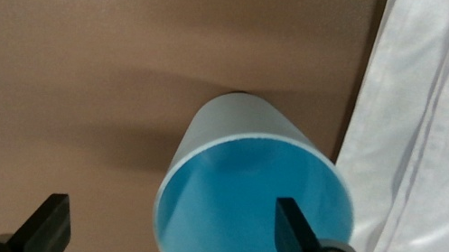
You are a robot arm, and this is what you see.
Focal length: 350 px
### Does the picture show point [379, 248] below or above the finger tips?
Below.

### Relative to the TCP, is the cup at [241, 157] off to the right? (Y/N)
Y.

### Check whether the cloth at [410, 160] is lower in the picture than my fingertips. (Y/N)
N.

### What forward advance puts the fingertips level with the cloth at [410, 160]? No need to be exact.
Roughly 47 mm.

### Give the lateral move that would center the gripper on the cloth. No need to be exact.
Right by 140 mm.

